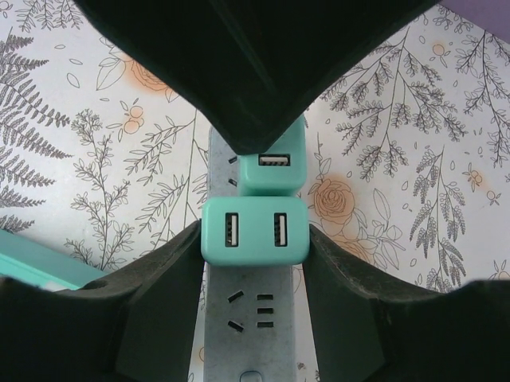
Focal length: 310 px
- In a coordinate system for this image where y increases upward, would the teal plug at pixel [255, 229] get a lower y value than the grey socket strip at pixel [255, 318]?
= no
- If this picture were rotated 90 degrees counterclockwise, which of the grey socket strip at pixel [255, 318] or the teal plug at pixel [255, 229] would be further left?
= the teal plug
